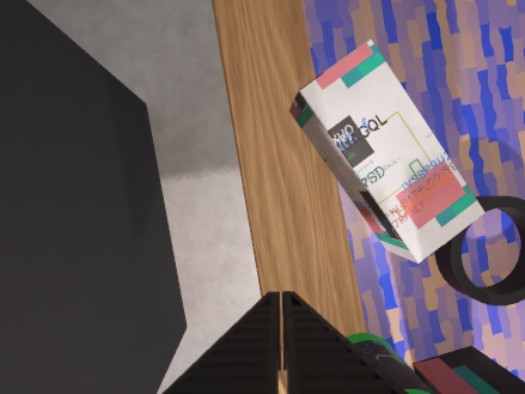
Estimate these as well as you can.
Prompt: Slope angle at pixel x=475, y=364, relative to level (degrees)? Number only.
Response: 90

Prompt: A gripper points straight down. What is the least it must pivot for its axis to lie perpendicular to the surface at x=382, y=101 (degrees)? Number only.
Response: 0

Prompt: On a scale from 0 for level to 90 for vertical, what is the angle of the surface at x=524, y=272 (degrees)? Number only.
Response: 90

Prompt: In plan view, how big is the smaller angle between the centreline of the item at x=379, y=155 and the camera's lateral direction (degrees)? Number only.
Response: 54

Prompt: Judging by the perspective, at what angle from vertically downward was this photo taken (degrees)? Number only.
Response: 2

